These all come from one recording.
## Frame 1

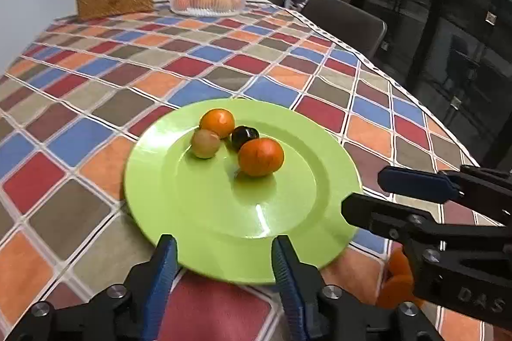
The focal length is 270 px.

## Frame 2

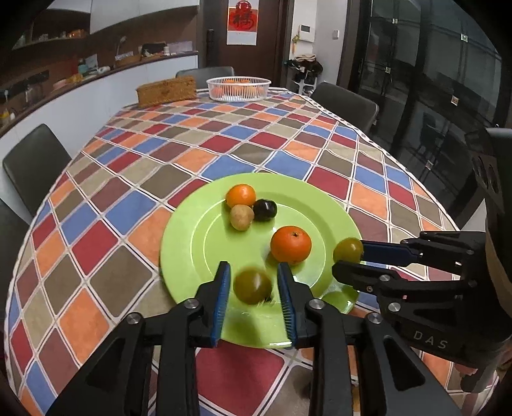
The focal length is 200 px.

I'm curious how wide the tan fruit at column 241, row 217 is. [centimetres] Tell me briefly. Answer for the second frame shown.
Probably around 3cm.
